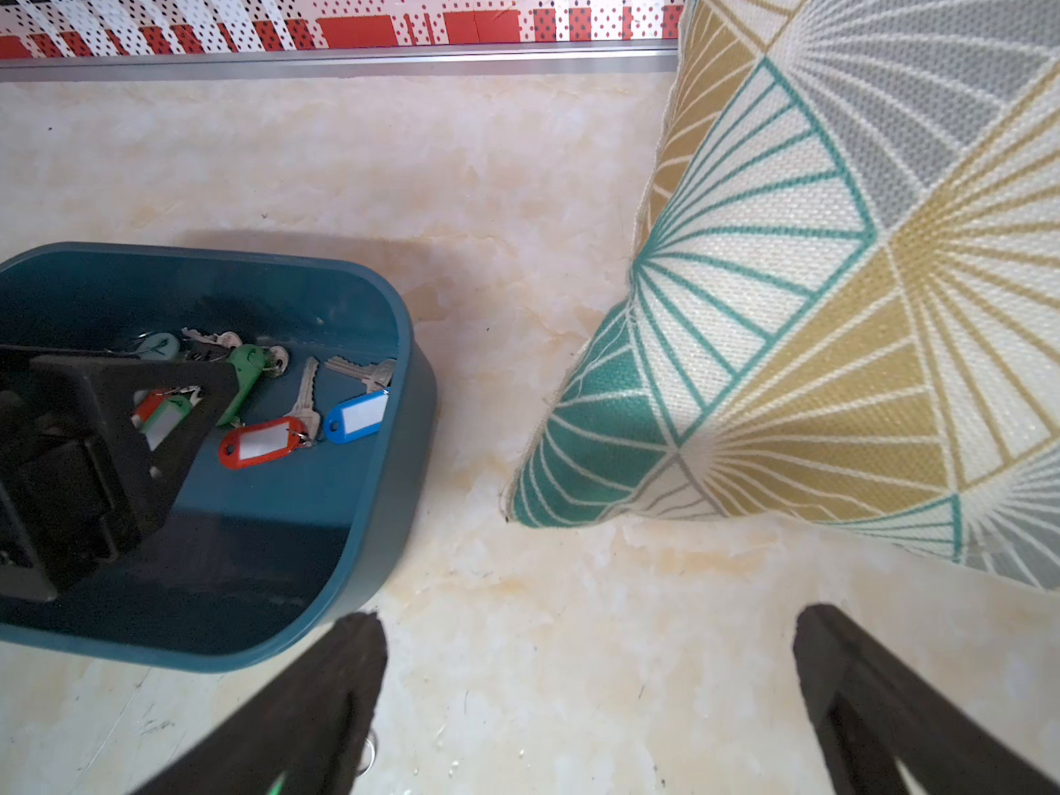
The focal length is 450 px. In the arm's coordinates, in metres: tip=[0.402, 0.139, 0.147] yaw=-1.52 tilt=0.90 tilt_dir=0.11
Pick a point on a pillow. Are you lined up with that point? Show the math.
Pillow: pixel (905, 349)
Spot straight below the gripper: (605, 627)
Error right in the image ≈ 0.083 m
Error up in the image ≈ 0.066 m
Image right, in the arm's axes = (cos(yaw), sin(yaw)) = (cos(-1.52), sin(-1.52)) = (0.051, -0.999)
Image up, in the arm's axes = (-sin(yaw), cos(yaw)) = (0.999, 0.051)
Move = error right × image right + error up × image up = 0.083 × (0.051, -0.999) + 0.066 × (0.999, 0.051) = (0.070, -0.080) m
Target = tip + move = (0.402, 0.139) + (0.070, -0.080) = (0.472, 0.059) m
Distance to move = √(0.070² + (-0.080)²) = 0.106 m
Lined up (within 0.02 m)? 0.106 ≥ 0.02, so no
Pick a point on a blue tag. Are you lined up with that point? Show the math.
Blue tag: pixel (353, 418)
Spot straight below the gripper: (605, 627)
Error right in the image ≈ -0.142 m
Error up in the image ≈ 0.097 m
Image right, in the arm's axes = (cos(yaw), sin(yaw)) = (cos(-1.52), sin(-1.52)) = (0.051, -0.999)
Image up, in the arm's axes = (-sin(yaw), cos(yaw)) = (0.999, 0.051)
Move = error right × image right + error up × image up = -0.142 × (0.051, -0.999) + 0.097 × (0.999, 0.051) = (0.090, 0.147) m
Target = tip + move = (0.402, 0.139) + (0.090, 0.147) = (0.492, 0.286) m
Distance to move = √(0.090² + 0.147²) = 0.172 m
Lined up (within 0.02 m)? 0.172 ≥ 0.02, so no
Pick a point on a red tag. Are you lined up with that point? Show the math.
Red tag: pixel (260, 442)
Spot straight below the gripper: (605, 627)
Error right in the image ≈ -0.193 m
Error up in the image ≈ 0.085 m
Image right, in the arm's axes = (cos(yaw), sin(yaw)) = (cos(-1.52), sin(-1.52)) = (0.051, -0.999)
Image up, in the arm's axes = (-sin(yaw), cos(yaw)) = (0.999, 0.051)
Move = error right × image right + error up × image up = -0.193 × (0.051, -0.999) + 0.085 × (0.999, 0.051) = (0.075, 0.197) m
Target = tip + move = (0.402, 0.139) + (0.075, 0.197) = (0.477, 0.336) m
Distance to move = √(0.075² + 0.197²) = 0.211 m
Lined up (within 0.02 m)? 0.211 ≥ 0.02, so no
